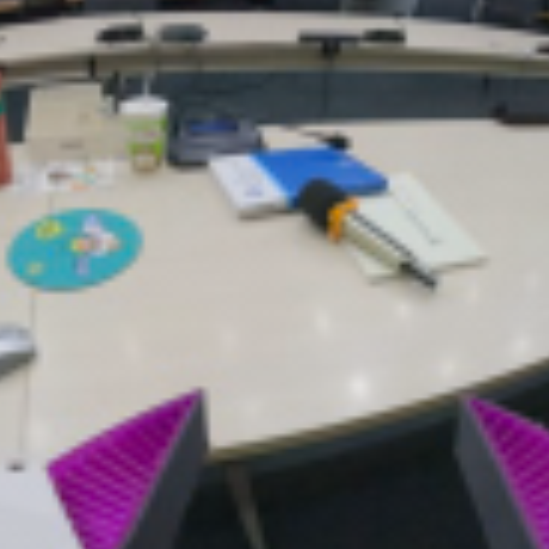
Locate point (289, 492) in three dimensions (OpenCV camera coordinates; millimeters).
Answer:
(27, 600, 1348)

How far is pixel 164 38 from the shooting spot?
6.281 ft

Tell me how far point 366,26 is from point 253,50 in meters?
0.765

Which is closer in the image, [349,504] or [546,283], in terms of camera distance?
[546,283]

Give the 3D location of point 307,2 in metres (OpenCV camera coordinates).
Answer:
(0.207, -1.994, 3.490)

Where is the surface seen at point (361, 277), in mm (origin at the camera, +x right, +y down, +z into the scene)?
(125, 5, 758)

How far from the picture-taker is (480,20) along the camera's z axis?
13.309 feet

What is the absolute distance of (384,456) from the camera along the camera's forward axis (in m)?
1.444

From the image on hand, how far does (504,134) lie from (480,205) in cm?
50.7

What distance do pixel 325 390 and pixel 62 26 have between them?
2460 millimetres

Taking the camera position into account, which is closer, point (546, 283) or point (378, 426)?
point (378, 426)

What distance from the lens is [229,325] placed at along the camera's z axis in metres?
0.664

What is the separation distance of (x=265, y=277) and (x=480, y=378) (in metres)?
0.328

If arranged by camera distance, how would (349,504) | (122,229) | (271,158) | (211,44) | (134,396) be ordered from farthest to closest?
(211,44) > (349,504) > (271,158) > (122,229) > (134,396)

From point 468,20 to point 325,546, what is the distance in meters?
3.821

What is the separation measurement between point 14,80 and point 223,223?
153.1cm

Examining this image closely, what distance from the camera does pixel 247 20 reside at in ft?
8.014

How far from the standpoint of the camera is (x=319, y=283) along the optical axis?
74.1 cm

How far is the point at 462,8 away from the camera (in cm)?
348.6

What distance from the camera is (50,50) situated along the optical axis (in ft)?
5.991

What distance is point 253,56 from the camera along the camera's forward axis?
6.747ft

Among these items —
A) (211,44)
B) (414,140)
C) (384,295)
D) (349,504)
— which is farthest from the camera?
(211,44)

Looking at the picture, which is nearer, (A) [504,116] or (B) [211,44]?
(A) [504,116]
